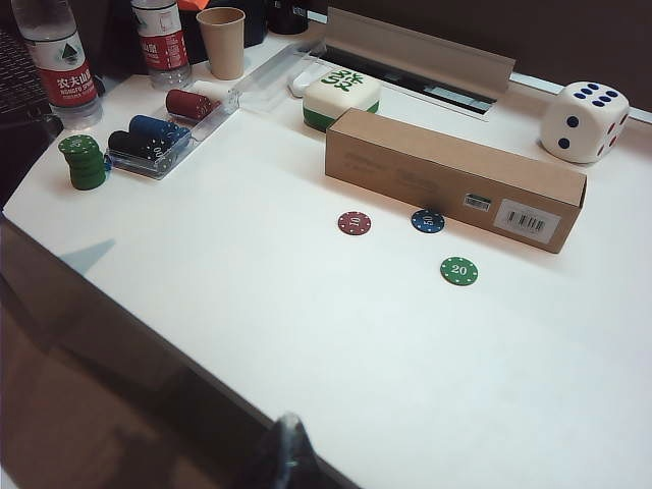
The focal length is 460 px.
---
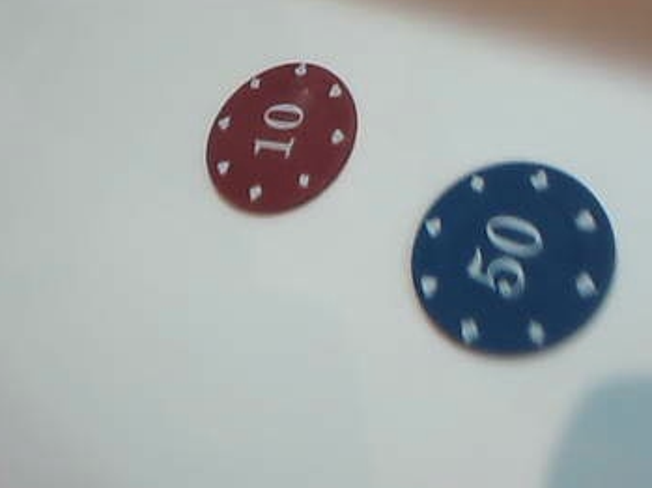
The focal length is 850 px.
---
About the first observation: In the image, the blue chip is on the right.
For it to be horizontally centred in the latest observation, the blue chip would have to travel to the left.
